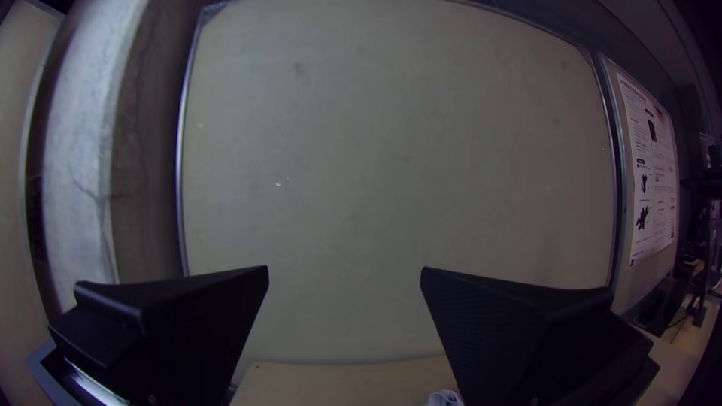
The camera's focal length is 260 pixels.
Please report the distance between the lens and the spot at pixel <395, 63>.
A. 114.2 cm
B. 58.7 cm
B. 58.7 cm
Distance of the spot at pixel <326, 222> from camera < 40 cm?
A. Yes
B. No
B. No
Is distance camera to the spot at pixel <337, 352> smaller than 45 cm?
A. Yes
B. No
B. No
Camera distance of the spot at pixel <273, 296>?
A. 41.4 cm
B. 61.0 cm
B. 61.0 cm
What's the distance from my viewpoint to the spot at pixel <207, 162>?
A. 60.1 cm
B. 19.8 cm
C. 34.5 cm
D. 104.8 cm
A. 60.1 cm
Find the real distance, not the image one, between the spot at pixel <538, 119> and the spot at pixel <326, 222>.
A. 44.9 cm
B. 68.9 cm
B. 68.9 cm
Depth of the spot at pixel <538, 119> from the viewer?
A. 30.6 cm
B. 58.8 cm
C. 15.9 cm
B. 58.8 cm
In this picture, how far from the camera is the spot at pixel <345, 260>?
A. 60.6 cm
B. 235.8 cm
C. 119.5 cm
A. 60.6 cm
